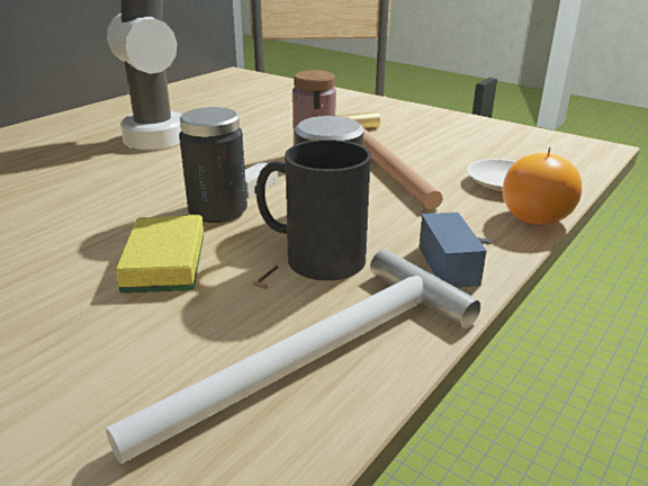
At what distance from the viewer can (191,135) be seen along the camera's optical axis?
2.047 ft

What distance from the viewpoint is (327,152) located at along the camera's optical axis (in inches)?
23.13

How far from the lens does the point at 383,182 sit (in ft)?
2.541

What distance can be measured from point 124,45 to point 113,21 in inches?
2.72

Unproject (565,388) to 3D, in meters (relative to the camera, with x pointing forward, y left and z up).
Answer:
(1.406, -0.570, -0.344)

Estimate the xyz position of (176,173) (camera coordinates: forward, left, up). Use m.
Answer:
(0.798, 0.200, 0.094)

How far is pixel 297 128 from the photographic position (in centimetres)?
62.8

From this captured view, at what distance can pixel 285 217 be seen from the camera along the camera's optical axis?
686 mm

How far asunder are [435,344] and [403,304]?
4.4 cm

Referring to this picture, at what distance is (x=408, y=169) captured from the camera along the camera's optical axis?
2.455 feet

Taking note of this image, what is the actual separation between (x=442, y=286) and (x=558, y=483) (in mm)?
868

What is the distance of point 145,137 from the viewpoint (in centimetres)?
86.0

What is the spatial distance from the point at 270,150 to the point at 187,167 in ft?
0.816

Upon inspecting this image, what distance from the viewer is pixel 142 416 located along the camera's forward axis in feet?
1.255

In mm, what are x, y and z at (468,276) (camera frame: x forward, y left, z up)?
(557, -135, -31)

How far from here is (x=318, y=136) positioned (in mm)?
606

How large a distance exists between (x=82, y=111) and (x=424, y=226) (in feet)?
2.353
